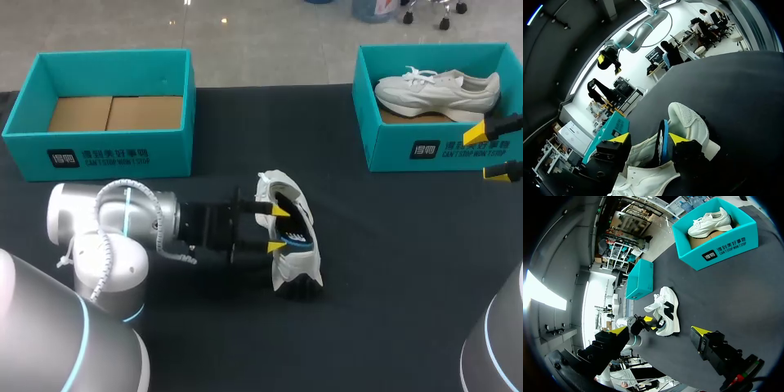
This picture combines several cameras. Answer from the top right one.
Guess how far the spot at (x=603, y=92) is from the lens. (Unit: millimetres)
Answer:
I'd estimate 2114 mm.
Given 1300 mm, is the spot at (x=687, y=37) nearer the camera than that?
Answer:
No
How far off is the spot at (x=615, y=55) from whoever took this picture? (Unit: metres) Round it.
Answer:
Around 0.42 m.
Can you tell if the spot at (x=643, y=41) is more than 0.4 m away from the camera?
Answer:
Yes
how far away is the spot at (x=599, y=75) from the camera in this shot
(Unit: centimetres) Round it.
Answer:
273 cm or so.
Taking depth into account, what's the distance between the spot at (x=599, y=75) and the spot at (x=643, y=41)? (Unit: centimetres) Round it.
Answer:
That's roughly 287 cm.
